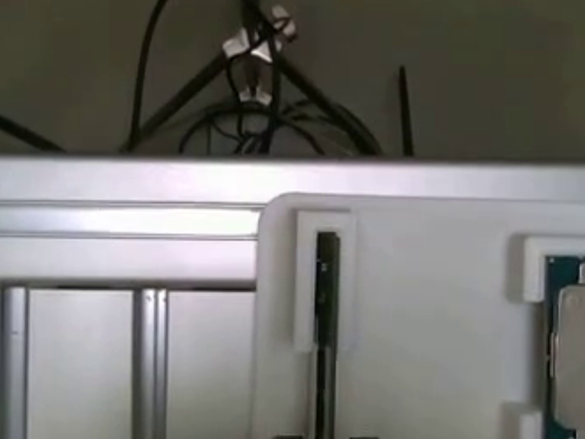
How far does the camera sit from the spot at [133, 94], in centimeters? 103.4 cm
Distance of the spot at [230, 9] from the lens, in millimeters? 1047 mm
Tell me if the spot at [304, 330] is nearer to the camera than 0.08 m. no
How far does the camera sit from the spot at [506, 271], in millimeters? 196 mm
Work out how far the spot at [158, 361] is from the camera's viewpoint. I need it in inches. 7.9 in
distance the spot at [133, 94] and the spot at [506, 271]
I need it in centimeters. 91.2 cm
